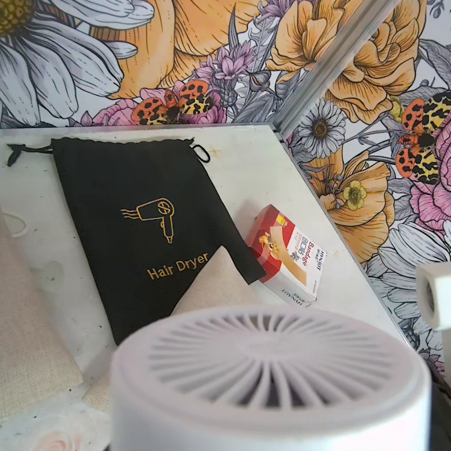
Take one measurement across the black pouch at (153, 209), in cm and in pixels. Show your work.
True size ≈ 19.8 cm
Edges: (82, 243), (212, 183)
Apparent size = √((212 - 82)² + (243 - 183)²) = 143 px
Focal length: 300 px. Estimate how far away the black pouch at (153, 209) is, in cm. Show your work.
Distance from the camera = focal length × true size / apparent size = 300 × 19.8 / 143 = 41.5 cm
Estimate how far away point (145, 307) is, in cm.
35.1
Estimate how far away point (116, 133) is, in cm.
44.6
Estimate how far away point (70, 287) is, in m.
0.321
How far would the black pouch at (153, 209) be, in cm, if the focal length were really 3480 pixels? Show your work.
Distance from the camera = focal length × true size / apparent size = 3480 × 19.8 / 143 = 481.8 cm
